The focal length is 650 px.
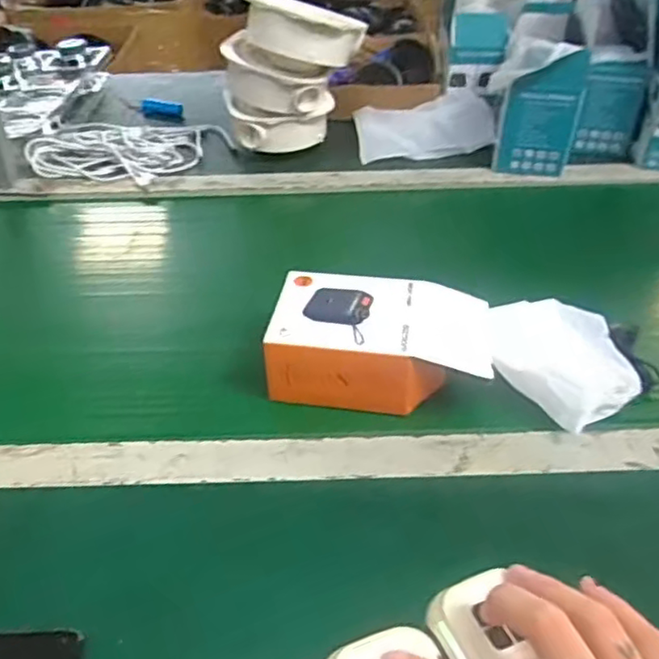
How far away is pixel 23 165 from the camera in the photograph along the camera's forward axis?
80.0 centimetres

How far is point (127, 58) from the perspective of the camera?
1.63 meters

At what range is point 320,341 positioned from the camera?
490 mm

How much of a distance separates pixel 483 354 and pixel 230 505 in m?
0.22

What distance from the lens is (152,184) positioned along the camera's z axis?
79.8 cm

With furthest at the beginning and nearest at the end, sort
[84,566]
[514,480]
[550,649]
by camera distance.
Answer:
1. [514,480]
2. [84,566]
3. [550,649]

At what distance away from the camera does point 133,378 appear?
2.674 ft

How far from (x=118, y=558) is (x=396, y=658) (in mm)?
227

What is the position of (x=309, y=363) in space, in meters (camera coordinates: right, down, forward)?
(-0.015, 0.026, 0.495)

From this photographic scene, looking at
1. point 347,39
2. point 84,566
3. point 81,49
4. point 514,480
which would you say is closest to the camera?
point 84,566

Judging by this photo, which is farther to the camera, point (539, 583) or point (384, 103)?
point (384, 103)

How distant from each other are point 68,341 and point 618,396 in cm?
63.0

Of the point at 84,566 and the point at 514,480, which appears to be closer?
the point at 84,566

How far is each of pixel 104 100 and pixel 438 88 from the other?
0.54 m

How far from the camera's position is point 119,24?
165.3 centimetres

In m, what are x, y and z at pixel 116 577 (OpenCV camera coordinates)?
(-0.139, 0.161, 0.418)

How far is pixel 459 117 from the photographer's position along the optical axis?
2.727 feet

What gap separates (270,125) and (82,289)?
0.32 metres

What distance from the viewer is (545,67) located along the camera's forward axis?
743 mm

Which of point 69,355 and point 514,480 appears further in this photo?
point 69,355

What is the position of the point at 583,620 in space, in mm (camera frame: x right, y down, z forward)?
(99, 114, 262)

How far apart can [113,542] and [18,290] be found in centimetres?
47.5

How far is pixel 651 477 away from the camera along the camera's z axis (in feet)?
1.53
